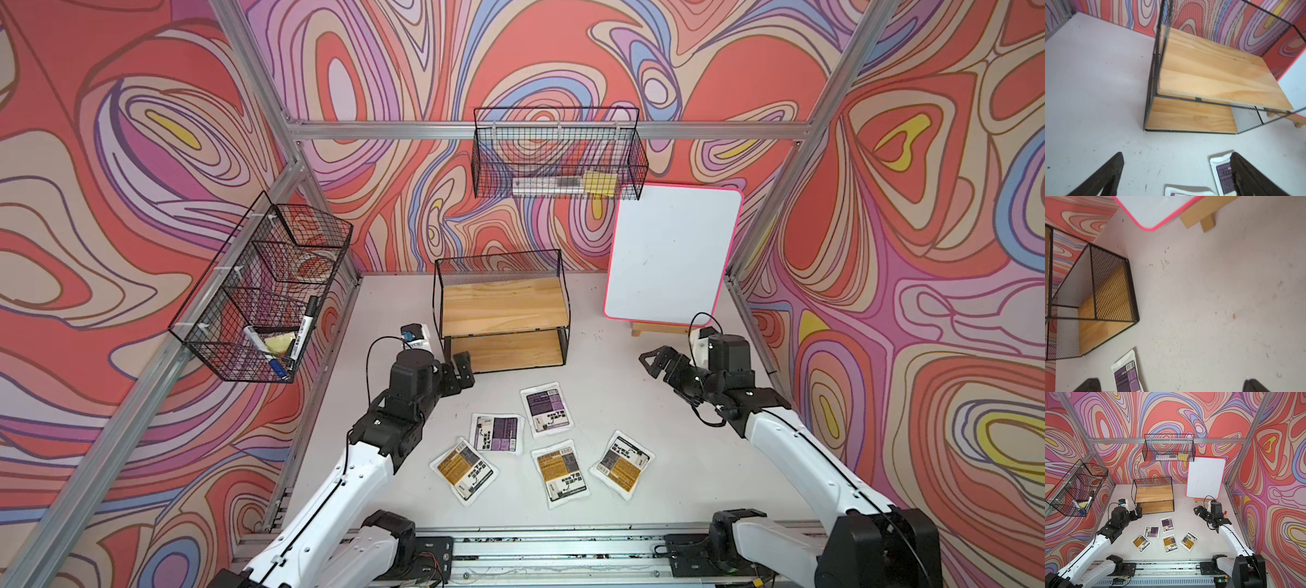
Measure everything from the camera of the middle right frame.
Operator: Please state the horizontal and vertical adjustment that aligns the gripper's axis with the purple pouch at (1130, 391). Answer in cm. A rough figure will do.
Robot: left by 9 cm, down by 20 cm
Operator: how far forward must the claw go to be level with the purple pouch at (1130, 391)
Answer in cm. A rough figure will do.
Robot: 14 cm
